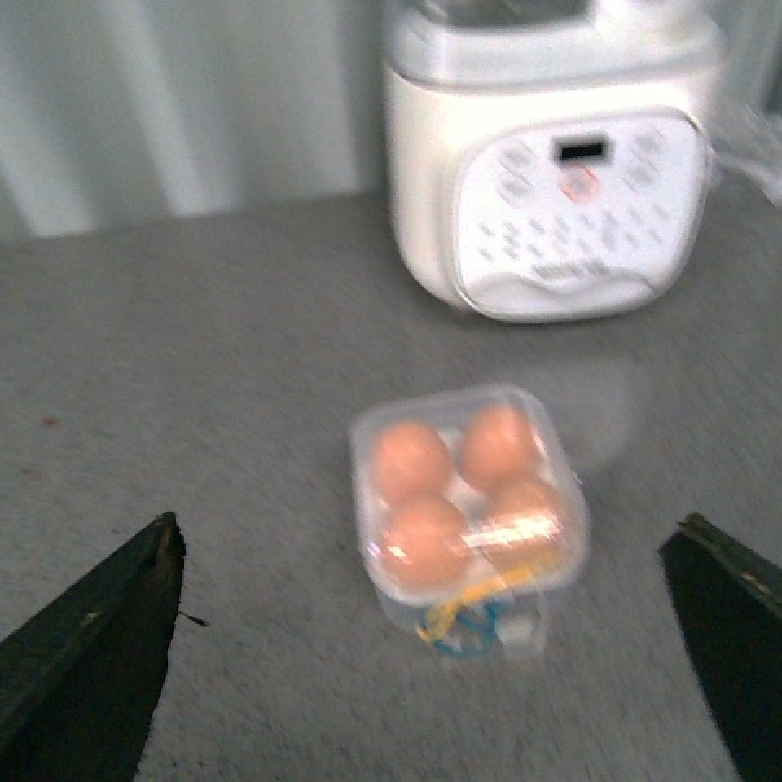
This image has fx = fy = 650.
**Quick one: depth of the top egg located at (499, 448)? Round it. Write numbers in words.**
Twelve inches

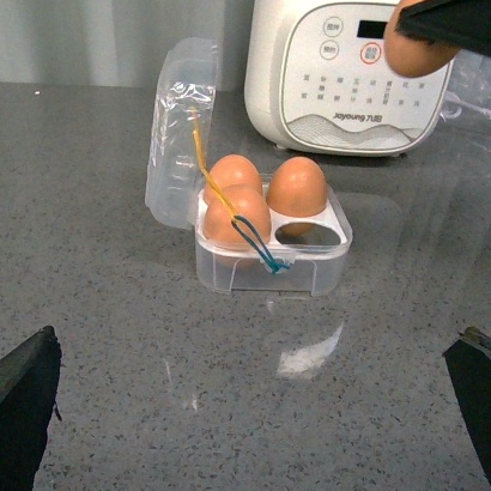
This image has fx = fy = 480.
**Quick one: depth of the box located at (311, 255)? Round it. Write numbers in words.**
Twelve inches

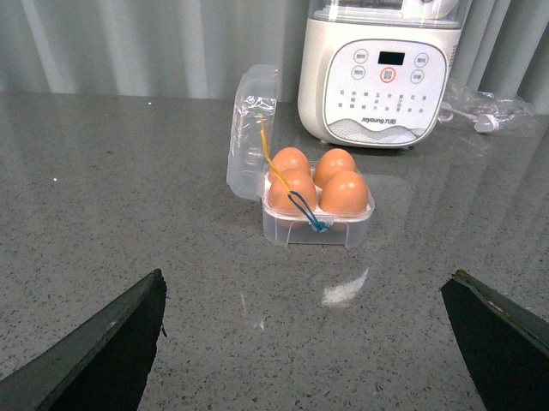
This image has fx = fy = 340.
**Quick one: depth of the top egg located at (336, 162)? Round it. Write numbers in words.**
Thirteen inches

